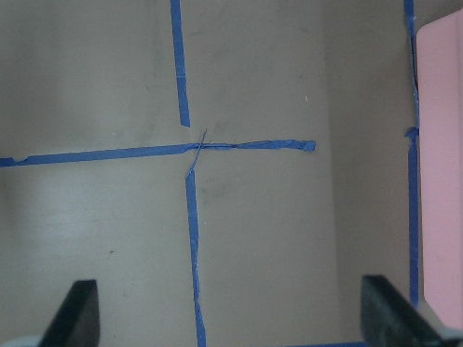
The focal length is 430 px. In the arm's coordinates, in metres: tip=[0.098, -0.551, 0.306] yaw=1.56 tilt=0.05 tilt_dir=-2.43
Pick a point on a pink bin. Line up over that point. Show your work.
Pink bin: pixel (455, 43)
Where the gripper would land: (216, 169)
Error right in the picture ≈ 0.201 m
Error up in the picture ≈ 0.118 m
Picture right, in the arm's axes = (cos(yaw), sin(yaw)) = (cos(1.56), sin(1.56)) = (0.011, 1.000)
Picture up, in the arm's axes = (-sin(yaw), cos(yaw)) = (-1.000, 0.011)
Move = error right × picture right + error up × picture up = 0.201 × (0.011, 1.000) + 0.118 × (-1.000, 0.011) = (-0.116, 0.202) m
Target = tip + move = (0.098, -0.551) + (-0.116, 0.202) = (-0.018, -0.349) m
Length of the move = √((-0.116)² + 0.202²) = 0.233 m
Lined up to begin with (within 0.02 m)? 0.233 ≥ 0.02, so no
